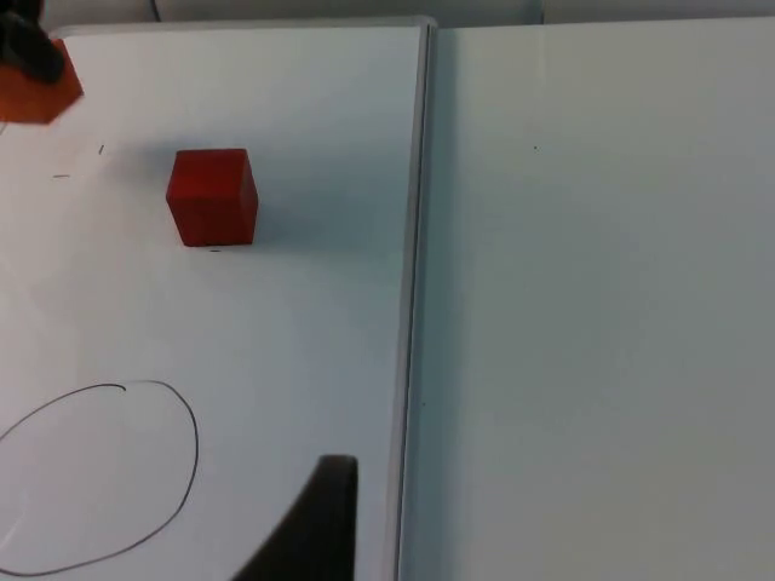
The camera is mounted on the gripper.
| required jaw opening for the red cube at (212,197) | 68 millimeters. |
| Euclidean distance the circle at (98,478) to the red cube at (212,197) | 195 millimeters. |
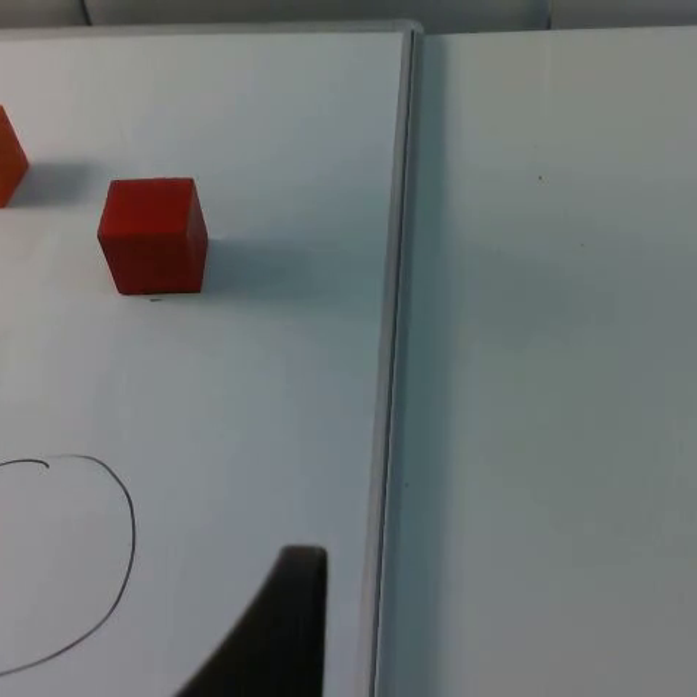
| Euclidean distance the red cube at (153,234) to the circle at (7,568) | 195 millimeters. |
